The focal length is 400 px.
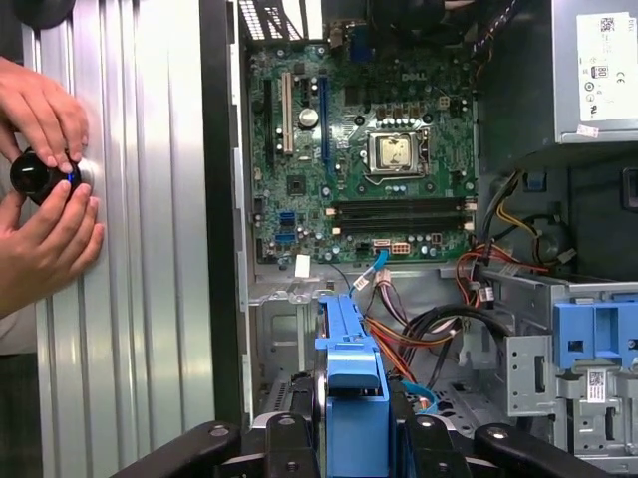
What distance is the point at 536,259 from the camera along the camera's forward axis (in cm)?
41.6

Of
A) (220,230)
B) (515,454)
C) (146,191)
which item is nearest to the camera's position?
(515,454)

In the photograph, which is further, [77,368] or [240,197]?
[77,368]

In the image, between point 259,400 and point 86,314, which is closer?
point 259,400

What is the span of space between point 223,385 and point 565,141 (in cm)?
31.1

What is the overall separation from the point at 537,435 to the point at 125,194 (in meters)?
0.48

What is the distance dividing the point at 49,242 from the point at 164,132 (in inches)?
6.82

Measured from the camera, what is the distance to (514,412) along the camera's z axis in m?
0.29

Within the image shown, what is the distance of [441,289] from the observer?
0.45 metres

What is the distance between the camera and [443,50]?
43.0 cm

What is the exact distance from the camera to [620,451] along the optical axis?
29.3 cm

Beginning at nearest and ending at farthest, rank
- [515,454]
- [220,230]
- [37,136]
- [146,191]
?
[515,454], [220,230], [37,136], [146,191]

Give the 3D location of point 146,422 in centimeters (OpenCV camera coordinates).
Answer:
(-20.7, 21.4, 46.7)

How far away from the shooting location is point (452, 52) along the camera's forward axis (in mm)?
430

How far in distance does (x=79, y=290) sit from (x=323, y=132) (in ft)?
1.13

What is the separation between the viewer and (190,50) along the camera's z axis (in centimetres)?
45.7

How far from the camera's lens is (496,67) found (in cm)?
38.8

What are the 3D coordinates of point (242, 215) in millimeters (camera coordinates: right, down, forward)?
(-56, -21, 291)

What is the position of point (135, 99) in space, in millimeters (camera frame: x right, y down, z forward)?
(-216, -170, 459)

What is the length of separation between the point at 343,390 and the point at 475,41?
423mm

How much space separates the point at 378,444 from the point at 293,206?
33.6 centimetres

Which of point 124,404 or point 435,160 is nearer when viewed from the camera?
point 435,160

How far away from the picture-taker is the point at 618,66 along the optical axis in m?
0.29
